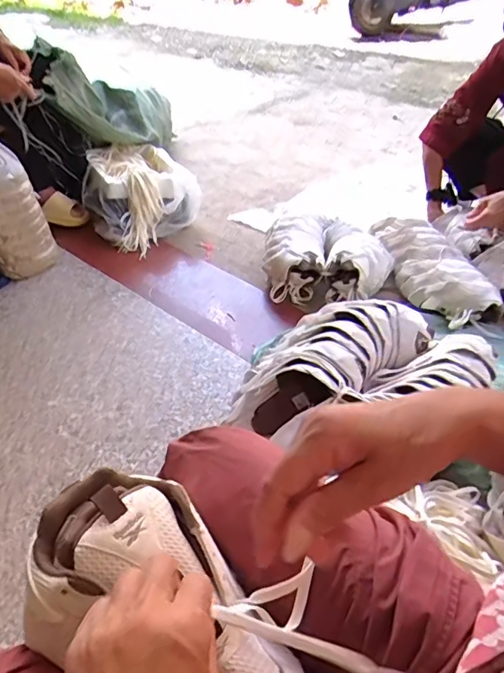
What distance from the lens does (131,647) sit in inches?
9.88

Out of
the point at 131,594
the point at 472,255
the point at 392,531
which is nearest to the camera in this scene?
the point at 131,594

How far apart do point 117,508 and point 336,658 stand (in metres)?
0.177

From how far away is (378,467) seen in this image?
0.897ft

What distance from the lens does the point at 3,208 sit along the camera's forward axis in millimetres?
1291

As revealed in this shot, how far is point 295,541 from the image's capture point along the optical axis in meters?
0.269

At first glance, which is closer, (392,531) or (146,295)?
(392,531)

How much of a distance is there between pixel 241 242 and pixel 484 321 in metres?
0.771

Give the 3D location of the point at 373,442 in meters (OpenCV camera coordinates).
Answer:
(0.066, 0.058, 0.273)

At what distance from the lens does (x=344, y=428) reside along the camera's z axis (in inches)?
10.81

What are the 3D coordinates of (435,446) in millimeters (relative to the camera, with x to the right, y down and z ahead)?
(103, 62, 280)

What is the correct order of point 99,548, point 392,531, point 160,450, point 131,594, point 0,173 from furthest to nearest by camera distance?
point 0,173, point 160,450, point 392,531, point 99,548, point 131,594

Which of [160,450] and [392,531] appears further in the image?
[160,450]

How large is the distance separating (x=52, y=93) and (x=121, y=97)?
38.8cm

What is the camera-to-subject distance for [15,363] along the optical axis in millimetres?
1178

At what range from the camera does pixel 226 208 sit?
6.395 ft

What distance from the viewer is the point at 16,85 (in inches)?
49.20

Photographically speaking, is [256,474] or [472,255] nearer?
[256,474]

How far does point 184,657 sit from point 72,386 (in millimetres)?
940

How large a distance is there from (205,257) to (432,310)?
0.682 m

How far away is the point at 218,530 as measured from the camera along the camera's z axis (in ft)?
1.352

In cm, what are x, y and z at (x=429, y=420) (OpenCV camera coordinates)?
(10.1, 4.8, 28.4)

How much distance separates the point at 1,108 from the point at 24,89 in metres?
0.092
